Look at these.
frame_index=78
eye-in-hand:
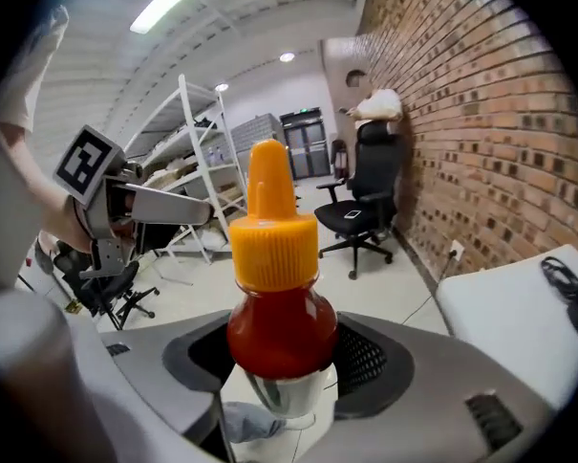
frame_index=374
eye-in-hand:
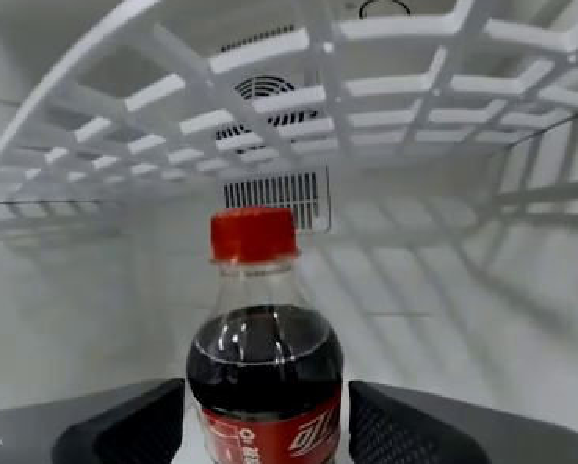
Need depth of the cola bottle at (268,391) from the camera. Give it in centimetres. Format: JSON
{"value_cm": 5.6}
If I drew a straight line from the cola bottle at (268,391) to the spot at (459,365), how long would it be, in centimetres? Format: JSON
{"value_cm": 20.7}
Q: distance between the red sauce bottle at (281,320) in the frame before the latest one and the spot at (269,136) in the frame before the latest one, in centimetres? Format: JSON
{"value_cm": 274.2}
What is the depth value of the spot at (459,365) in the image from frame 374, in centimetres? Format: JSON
{"value_cm": 16.7}
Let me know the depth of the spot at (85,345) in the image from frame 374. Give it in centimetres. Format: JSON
{"value_cm": 16.8}
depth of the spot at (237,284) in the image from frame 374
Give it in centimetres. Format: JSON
{"value_cm": 7.3}
